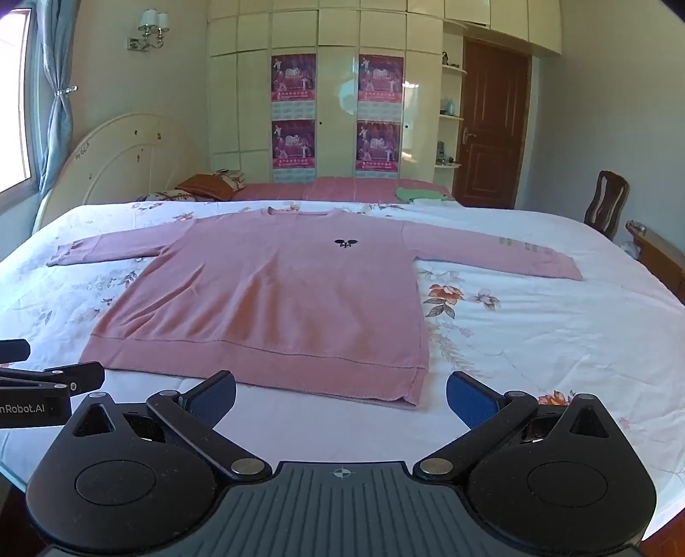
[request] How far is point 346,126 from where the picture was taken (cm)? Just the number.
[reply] 254.1
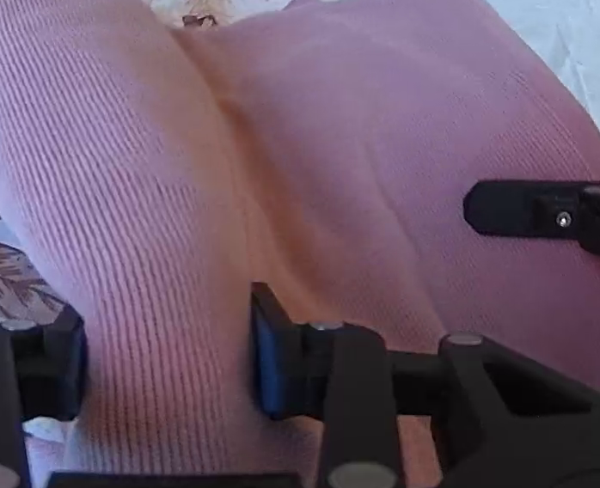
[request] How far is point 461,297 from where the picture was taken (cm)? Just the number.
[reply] 20.7
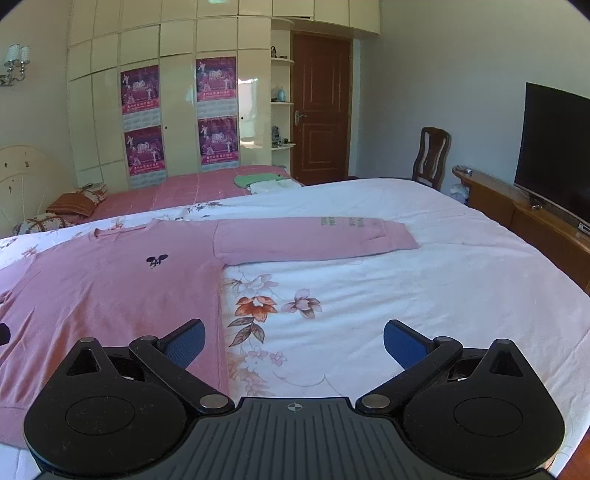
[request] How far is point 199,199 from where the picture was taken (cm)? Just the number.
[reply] 146.7
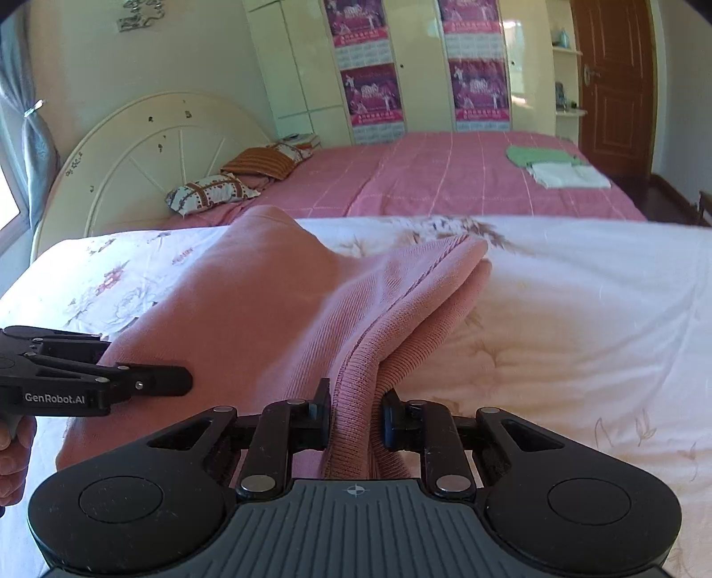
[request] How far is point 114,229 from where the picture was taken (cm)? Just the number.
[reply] 108.7
